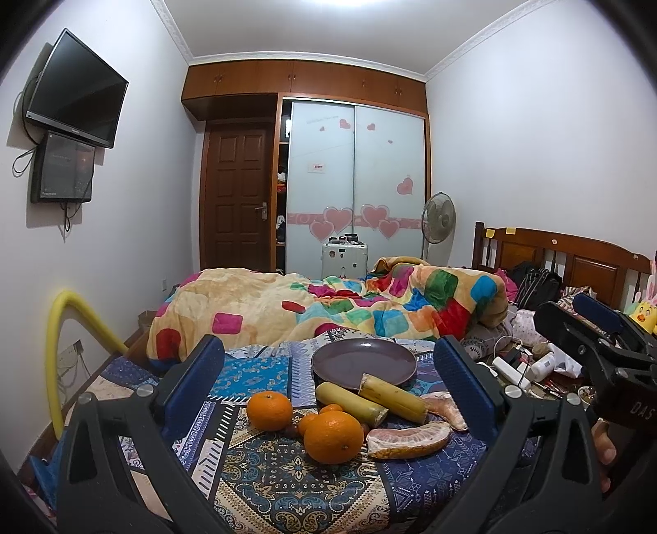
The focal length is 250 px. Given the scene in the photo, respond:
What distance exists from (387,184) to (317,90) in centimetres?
115.1

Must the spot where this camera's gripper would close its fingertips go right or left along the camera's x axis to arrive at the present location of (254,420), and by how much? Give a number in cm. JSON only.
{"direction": "left", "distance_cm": 9.6}

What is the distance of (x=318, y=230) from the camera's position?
7.477 feet

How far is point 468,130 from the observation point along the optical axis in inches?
65.12

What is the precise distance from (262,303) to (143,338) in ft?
1.441

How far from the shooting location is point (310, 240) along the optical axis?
228.0 centimetres

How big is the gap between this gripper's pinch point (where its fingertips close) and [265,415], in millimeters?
222

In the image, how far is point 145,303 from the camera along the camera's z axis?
5.030ft

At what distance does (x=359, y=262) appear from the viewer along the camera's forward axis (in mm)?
1970

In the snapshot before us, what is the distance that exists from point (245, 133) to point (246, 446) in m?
2.989

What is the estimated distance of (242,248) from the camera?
272.6cm

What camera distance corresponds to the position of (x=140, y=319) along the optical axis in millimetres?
1436

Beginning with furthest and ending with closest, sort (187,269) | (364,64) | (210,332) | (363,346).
(187,269)
(364,64)
(210,332)
(363,346)

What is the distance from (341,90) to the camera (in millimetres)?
2028

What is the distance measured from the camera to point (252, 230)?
2714mm

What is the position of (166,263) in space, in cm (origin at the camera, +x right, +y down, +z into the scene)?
(-148.9, -0.9, 197.1)

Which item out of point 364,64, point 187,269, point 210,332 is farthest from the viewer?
point 187,269

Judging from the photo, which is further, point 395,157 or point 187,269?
point 187,269

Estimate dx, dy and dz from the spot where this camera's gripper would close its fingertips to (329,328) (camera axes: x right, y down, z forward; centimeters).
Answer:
(0.0, 13.6, 53.0)

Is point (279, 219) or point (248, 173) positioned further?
point (248, 173)

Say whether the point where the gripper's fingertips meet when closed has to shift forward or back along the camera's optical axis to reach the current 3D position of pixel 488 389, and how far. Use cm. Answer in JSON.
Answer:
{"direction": "back", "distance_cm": 6.3}

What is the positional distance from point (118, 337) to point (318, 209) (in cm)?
192.5

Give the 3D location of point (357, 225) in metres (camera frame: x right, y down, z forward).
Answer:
(0.259, -0.367, 2.316)

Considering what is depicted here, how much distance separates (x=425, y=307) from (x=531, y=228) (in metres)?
1.034

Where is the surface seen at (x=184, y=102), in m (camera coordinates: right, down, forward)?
(-1.458, -1.633, 1.827)

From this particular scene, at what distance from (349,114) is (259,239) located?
5.351 feet
